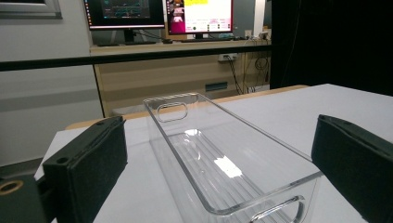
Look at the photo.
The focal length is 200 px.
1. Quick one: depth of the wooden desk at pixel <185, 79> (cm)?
about 162 cm
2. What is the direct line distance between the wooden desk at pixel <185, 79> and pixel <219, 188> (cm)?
about 143 cm
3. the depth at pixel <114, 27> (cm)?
about 163 cm
